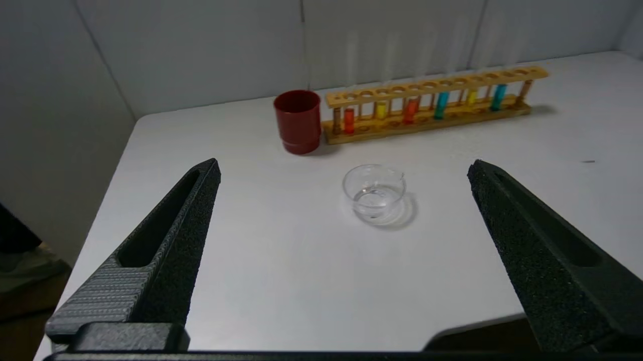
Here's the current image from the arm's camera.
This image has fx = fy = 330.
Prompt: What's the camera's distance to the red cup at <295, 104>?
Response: About 23.0 inches from the camera.

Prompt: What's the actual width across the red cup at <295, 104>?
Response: Around 2.8 inches across.

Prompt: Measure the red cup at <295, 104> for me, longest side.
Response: I'd guess 4.4 inches.

